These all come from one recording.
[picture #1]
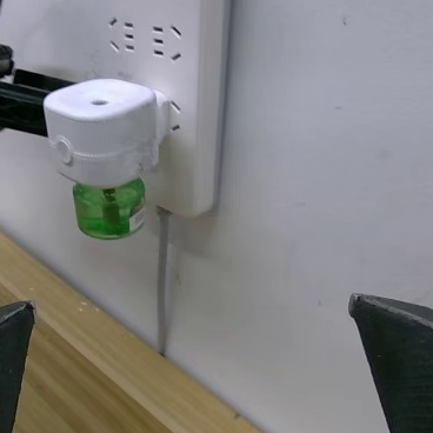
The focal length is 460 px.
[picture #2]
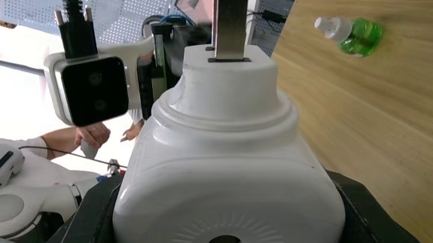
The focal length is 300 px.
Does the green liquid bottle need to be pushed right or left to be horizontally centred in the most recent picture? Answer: left
